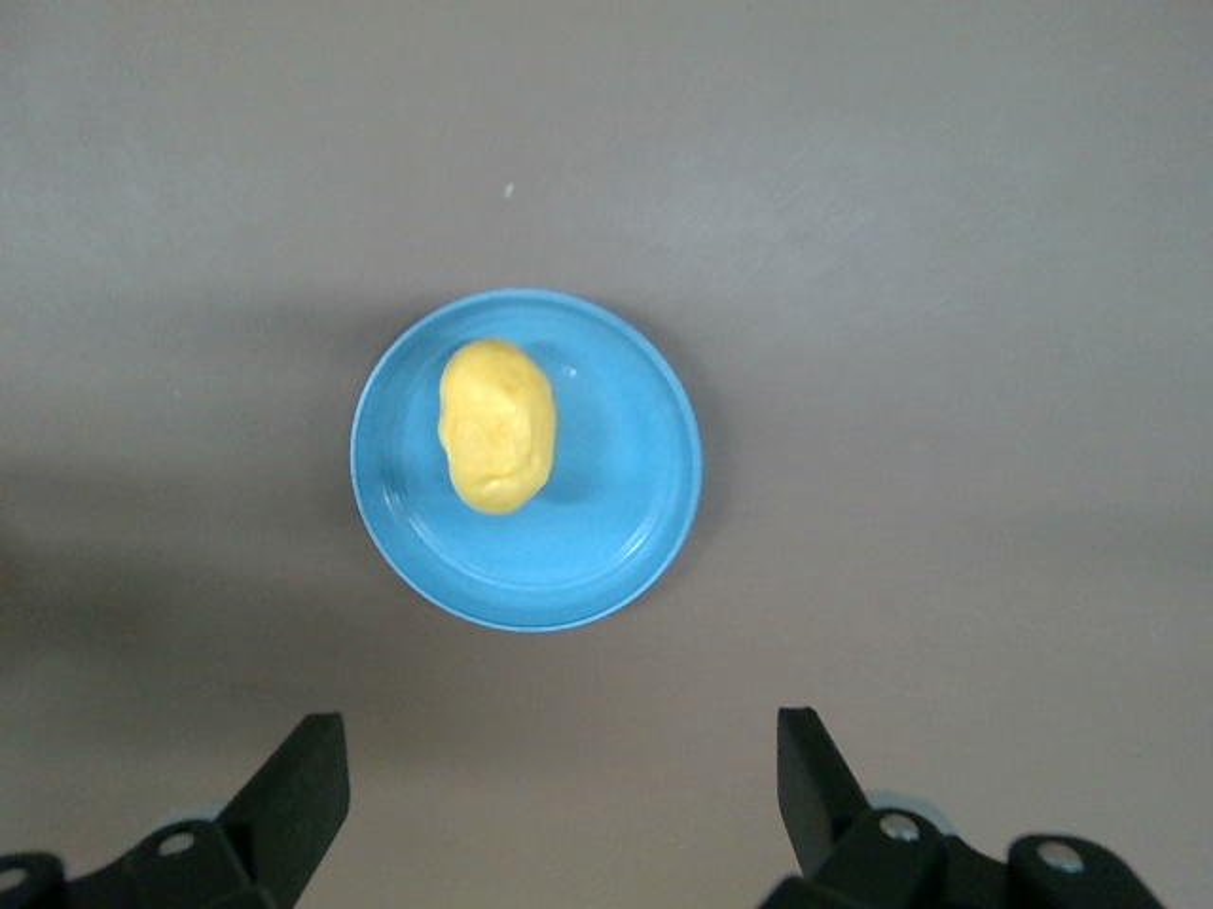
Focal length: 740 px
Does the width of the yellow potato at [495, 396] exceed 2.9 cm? Yes
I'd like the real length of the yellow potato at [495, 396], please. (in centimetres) It measures roughly 9.1 cm.
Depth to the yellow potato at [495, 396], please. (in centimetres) Maybe 37.7 cm.
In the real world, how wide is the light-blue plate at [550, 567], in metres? Just about 0.199 m.
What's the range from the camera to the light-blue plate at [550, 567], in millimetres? Estimated at 443 mm.
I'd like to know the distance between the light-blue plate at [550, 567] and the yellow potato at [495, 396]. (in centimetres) It comes to 12.0 cm.
